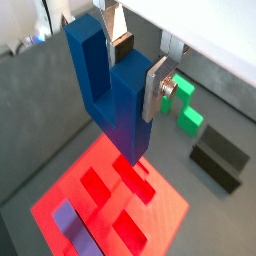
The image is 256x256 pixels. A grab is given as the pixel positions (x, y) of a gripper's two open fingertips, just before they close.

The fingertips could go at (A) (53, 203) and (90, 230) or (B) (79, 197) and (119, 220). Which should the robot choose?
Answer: A

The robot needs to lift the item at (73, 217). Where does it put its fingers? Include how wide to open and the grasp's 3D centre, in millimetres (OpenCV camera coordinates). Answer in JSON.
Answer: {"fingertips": [[57, 237], [76, 202]], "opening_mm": 52, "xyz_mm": [-104, 122, 282]}

